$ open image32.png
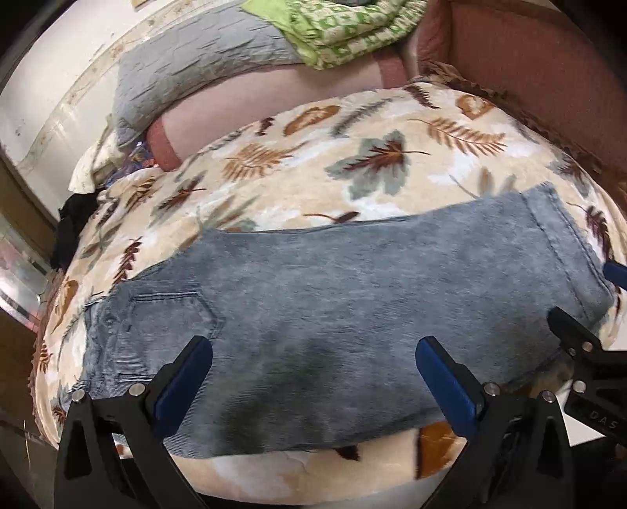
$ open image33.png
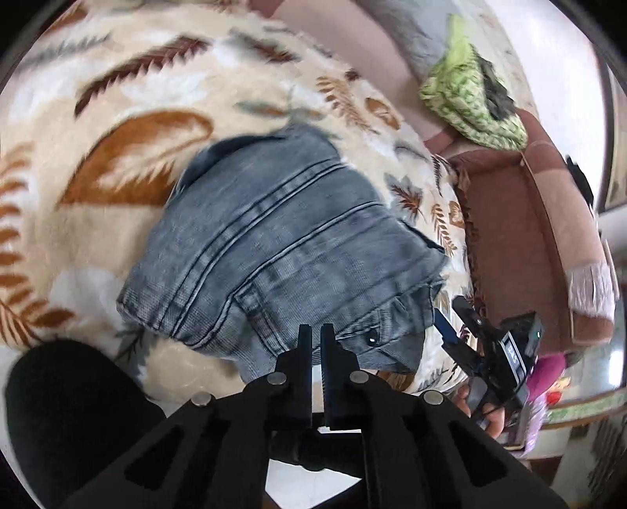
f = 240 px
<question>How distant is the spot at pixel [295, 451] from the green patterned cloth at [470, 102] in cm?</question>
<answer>roughly 101.0 centimeters</answer>
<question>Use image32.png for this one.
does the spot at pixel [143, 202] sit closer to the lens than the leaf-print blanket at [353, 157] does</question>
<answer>no</answer>
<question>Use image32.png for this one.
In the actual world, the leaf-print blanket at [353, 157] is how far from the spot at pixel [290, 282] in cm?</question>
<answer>roughly 22.3 centimeters</answer>
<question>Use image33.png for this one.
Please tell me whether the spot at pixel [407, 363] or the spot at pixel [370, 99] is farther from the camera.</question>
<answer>the spot at pixel [370, 99]</answer>
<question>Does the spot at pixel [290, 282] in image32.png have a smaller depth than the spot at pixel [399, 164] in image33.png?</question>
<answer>yes</answer>
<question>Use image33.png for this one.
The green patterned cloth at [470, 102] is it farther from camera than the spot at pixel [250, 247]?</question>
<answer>yes</answer>
